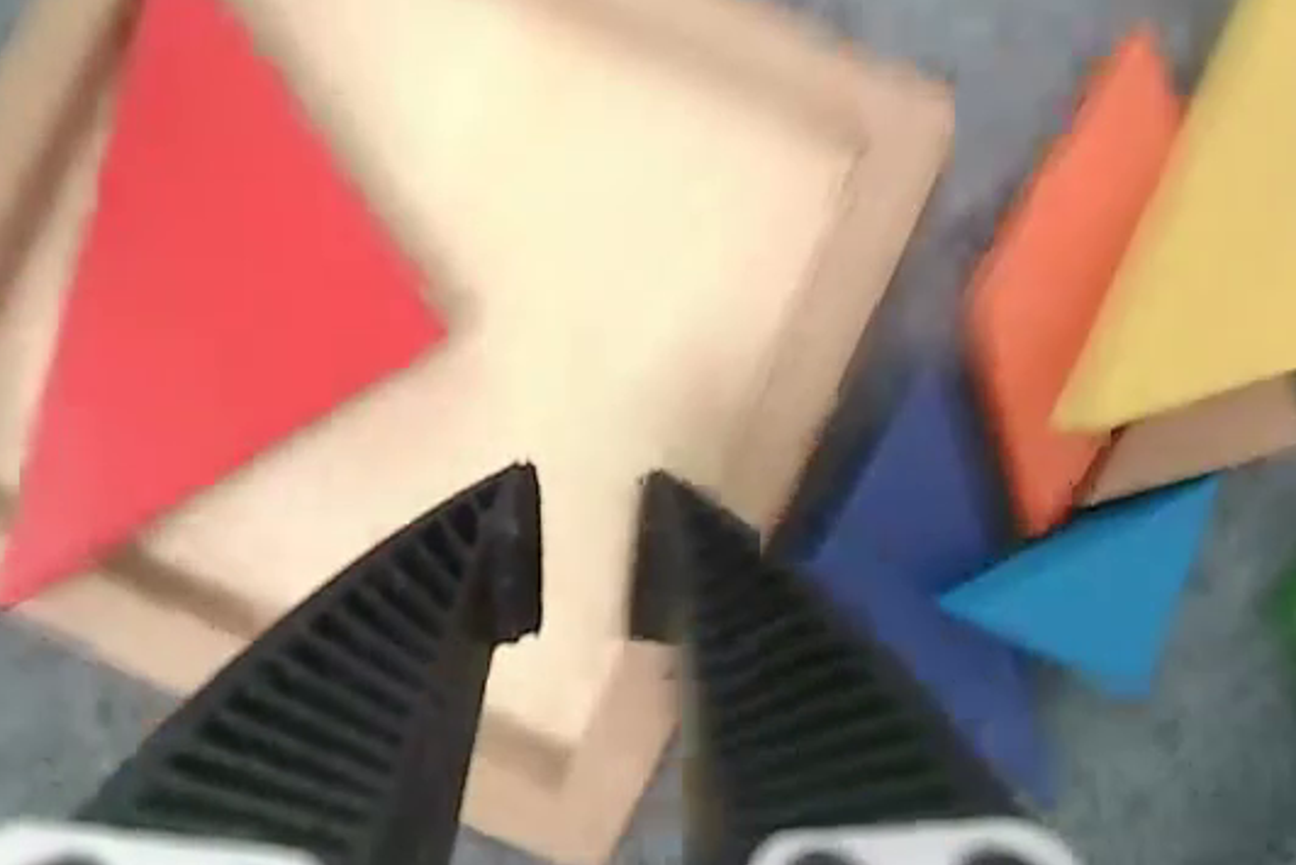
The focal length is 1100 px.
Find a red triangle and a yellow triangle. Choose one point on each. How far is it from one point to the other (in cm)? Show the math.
Red triangle: pixel (193, 281), depth ≈ 15.8 cm
Yellow triangle: pixel (1263, 210), depth ≈ 15.1 cm
Gap across the image ≈ 15.0 cm
Depth gap = 15.8 − 15.1 = 0.7 cm
Distance = √(gap across the image² + depth gap²) = √(15.0² + 0.7²) = 15.0 cm
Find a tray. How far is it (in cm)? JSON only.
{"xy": [875, 220], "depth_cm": 15.8}
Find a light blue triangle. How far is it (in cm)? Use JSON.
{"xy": [1082, 576], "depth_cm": 15.4}
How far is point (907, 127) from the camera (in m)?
0.158
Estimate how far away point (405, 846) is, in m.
0.084
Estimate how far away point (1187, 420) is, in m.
0.159
